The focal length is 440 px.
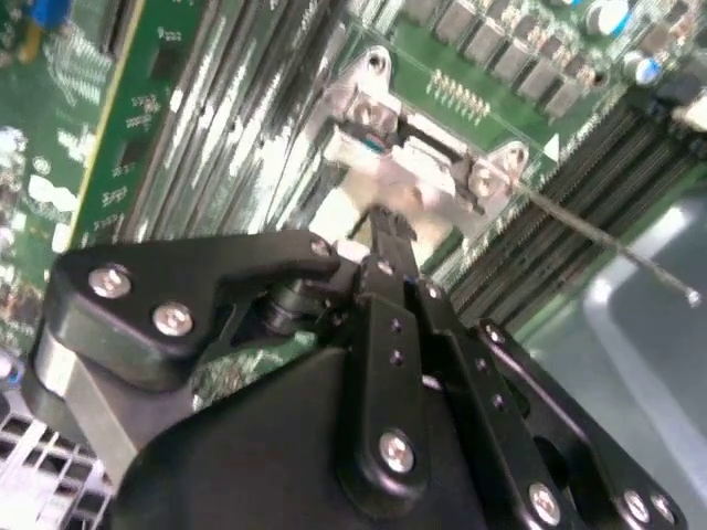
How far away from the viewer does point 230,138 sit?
144mm

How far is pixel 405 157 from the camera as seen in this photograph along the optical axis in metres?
0.138

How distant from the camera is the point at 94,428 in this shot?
2.57 inches

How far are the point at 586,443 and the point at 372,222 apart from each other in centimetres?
8.7

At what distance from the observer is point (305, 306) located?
108 millimetres

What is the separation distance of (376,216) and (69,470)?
0.726ft

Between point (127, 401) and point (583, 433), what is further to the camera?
point (583, 433)

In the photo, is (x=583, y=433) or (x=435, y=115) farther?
(x=435, y=115)

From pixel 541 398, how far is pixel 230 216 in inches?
4.59

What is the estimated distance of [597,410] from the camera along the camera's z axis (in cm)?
15.3

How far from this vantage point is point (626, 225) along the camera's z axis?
161mm

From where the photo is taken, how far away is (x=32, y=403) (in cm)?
7.6

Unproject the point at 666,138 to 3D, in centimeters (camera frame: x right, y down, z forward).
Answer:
(10.2, -4.0, 14.0)

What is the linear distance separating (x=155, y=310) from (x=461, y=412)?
5.8cm

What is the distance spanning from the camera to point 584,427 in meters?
0.095

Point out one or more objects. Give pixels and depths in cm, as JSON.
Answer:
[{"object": "thin metal locking lever", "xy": [602, 242], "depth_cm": 16.5}]

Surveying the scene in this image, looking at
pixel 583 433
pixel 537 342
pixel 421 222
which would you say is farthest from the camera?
pixel 537 342

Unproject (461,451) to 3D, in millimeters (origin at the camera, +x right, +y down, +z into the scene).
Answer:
(20, 34, 78)
